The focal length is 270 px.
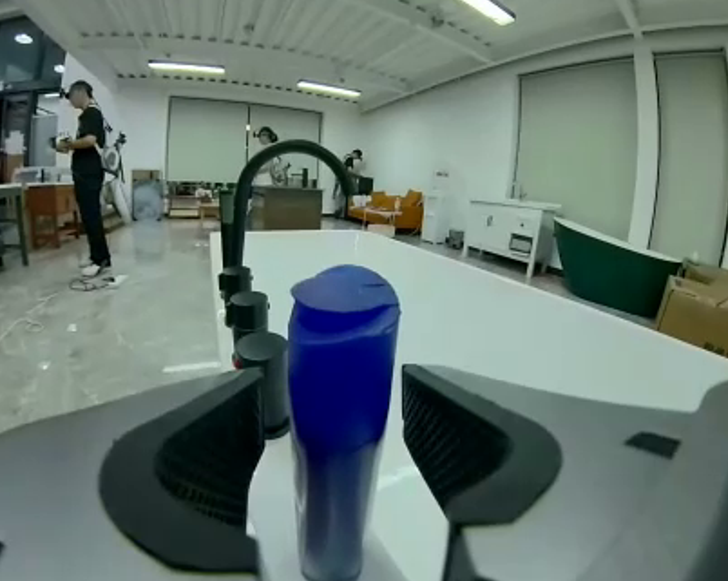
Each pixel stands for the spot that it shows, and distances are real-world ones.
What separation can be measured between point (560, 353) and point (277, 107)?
17.877ft

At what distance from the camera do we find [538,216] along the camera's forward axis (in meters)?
2.57

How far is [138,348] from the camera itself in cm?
105.2

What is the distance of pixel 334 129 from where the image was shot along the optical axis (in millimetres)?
4743

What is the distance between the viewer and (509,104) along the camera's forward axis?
9.710 feet

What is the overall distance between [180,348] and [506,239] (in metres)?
3.24

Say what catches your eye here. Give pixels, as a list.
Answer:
- blue bottle (341, 424)

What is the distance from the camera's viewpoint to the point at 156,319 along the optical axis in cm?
130.6

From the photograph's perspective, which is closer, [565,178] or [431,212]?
[565,178]

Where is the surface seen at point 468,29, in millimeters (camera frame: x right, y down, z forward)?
(1361, -3064, 2301)

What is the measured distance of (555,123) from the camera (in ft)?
8.54

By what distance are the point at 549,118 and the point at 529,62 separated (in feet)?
2.76

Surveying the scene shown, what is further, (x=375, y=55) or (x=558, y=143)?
(x=375, y=55)

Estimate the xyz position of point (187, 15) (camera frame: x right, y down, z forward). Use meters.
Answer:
(-2.125, -3.268, 1.862)

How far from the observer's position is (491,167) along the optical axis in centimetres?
344.7

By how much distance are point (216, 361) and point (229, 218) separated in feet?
2.88

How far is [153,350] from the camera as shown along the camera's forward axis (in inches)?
42.29

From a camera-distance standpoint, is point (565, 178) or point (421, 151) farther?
point (421, 151)
